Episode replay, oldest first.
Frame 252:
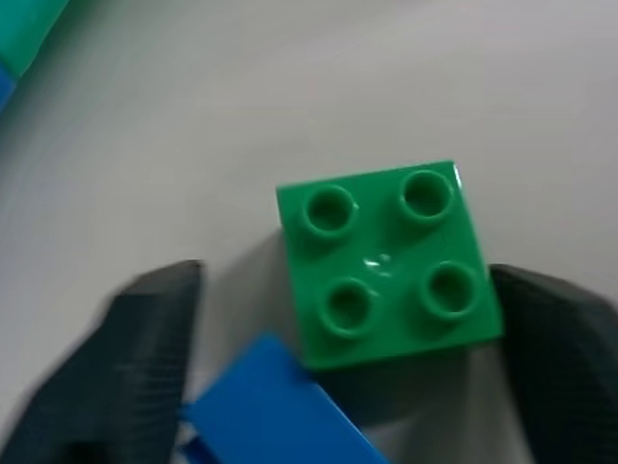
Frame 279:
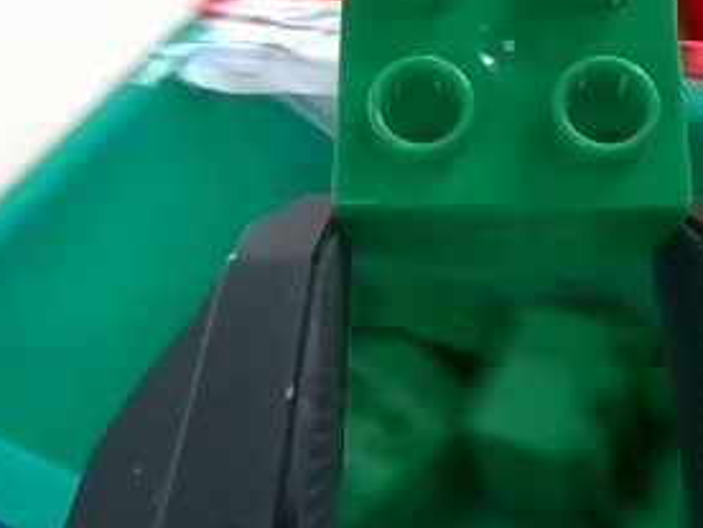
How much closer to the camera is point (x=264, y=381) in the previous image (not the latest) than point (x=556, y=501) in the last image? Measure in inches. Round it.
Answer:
4 inches
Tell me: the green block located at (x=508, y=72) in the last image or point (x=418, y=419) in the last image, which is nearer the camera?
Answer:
The green block located at (x=508, y=72) in the last image
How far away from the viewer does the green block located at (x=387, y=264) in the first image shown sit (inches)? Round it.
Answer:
4 inches
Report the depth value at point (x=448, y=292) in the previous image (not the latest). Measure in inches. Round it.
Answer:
4 inches
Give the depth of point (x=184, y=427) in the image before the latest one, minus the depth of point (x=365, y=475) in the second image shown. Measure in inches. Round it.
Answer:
-4 inches
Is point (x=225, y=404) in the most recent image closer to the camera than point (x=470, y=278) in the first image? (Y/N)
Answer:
Y
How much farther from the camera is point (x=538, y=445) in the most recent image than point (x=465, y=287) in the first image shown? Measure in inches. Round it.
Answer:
4 inches
